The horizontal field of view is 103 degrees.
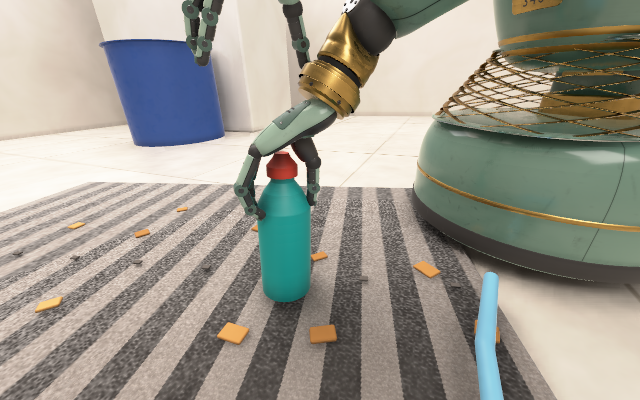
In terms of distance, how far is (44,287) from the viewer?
1.228 feet

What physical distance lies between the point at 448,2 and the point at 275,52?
6.344ft

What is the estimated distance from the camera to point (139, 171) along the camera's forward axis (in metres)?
0.965

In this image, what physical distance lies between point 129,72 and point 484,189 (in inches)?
63.06

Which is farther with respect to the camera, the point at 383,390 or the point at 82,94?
the point at 82,94

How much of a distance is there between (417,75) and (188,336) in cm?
246.8

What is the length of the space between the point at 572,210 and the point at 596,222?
0.090 feet

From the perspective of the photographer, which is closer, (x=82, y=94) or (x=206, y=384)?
(x=206, y=384)

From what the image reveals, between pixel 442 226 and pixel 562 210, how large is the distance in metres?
0.152

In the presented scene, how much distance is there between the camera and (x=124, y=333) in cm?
29.7

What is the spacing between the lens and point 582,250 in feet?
1.041

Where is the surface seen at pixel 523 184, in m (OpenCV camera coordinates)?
(0.257, -0.020, 0.325)

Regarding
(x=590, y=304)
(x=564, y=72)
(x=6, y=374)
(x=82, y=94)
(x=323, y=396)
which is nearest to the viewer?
(x=323, y=396)

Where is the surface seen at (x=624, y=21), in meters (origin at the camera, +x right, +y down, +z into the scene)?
(0.346, -0.203, 0.292)

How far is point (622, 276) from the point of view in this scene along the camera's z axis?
318mm

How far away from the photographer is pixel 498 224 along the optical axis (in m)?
0.357

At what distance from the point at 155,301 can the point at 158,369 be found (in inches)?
4.24

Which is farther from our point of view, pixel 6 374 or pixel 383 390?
pixel 6 374

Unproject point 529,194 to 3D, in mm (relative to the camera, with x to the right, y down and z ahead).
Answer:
(263, -7, 323)

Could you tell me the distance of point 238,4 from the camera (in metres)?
1.475

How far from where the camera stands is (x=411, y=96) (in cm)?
227.8

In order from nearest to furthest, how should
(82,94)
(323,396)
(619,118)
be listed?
(323,396), (619,118), (82,94)

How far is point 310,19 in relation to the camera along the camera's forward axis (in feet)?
7.780
